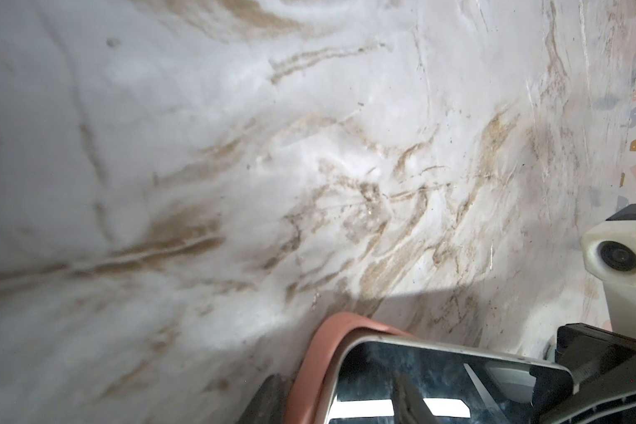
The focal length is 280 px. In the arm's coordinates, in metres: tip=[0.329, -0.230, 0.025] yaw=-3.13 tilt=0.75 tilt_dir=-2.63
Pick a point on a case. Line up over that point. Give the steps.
Case: at (315, 361)
Spot straight below the gripper: (336, 395)
Gap right in the image ≈ -0.004 m
Gap up in the image ≈ 0.009 m
Image right, in the arm's axes = (cos(yaw), sin(yaw)) = (cos(-3.13), sin(-3.13)) = (-1.000, -0.012)
Image up, in the arm's axes = (-sin(yaw), cos(yaw)) = (0.012, -1.000)
Move = gap right × image right + gap up × image up = -0.004 × (-1.000, -0.012) + 0.009 × (0.012, -1.000) = (0.004, -0.009) m
New position = tip + move = (0.329, -0.230) + (0.004, -0.009) = (0.333, -0.239) m
Distance to move = √(0.004² + (-0.009)²) = 0.010 m
Lined up already (within 0.02 m)? 0.010 < 0.02, so yes
